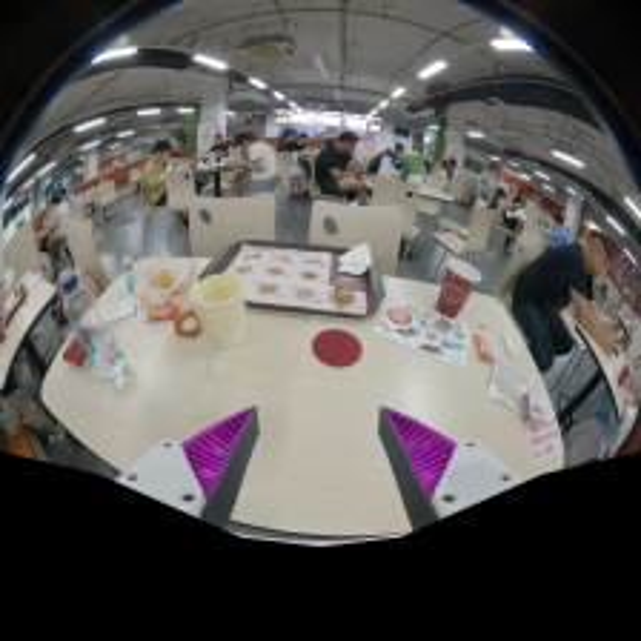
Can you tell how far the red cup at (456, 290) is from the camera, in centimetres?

50.0 centimetres

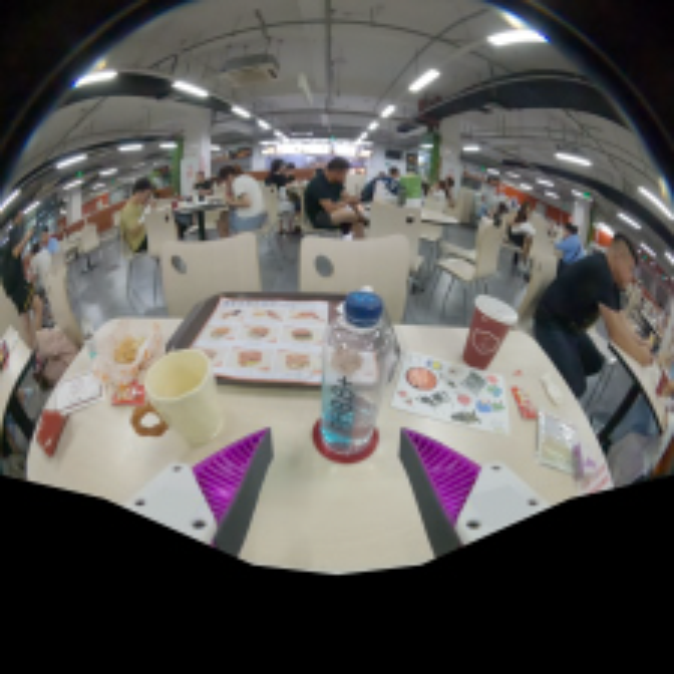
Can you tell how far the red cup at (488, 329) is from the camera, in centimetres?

41.0 centimetres

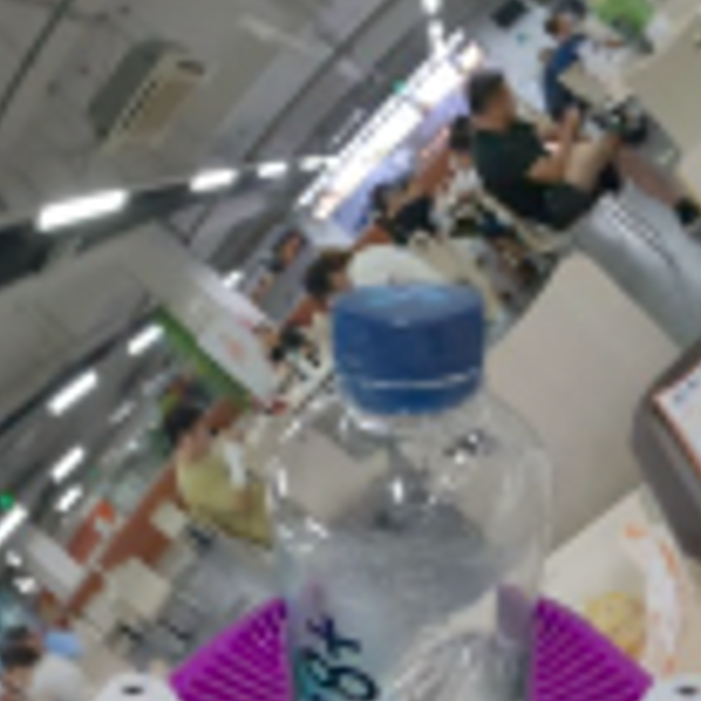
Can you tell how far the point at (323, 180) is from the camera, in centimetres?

679.2 centimetres

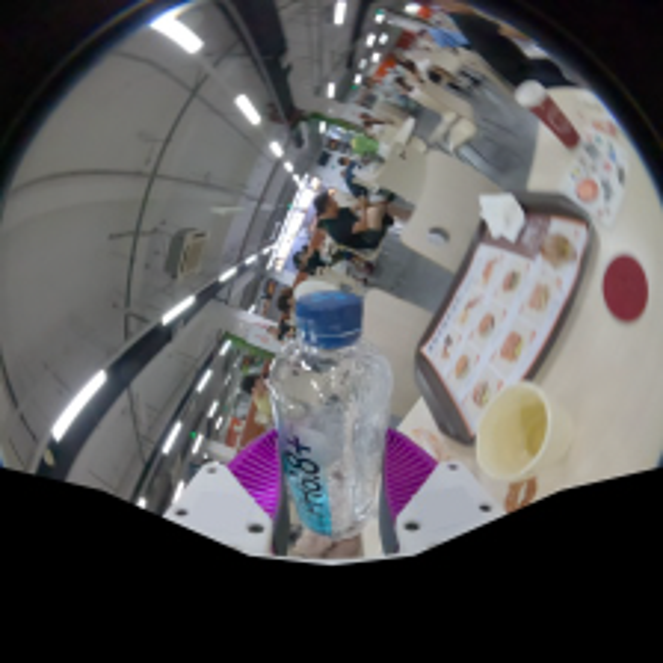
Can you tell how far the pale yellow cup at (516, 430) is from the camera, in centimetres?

22.2 centimetres

